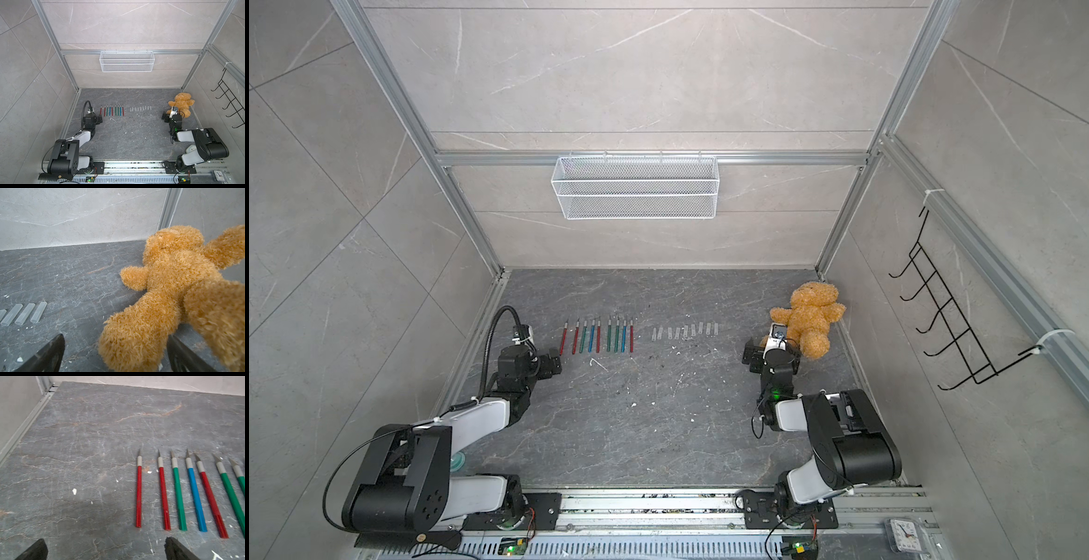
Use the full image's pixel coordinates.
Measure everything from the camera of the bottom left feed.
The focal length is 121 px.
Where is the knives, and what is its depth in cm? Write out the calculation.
Pixel: (197, 499)
Edge pixels: (187, 451), (203, 531)
Size in the image = sqrt((203 - 187)^2 + (531 - 451)^2) = 82 px
Real size: about 12.9 cm
Depth = focal length * real size / size in the image = 121 * 12.9 / 82 = 19.0 cm
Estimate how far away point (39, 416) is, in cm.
28.8
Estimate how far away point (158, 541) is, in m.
0.157
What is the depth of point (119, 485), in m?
0.196
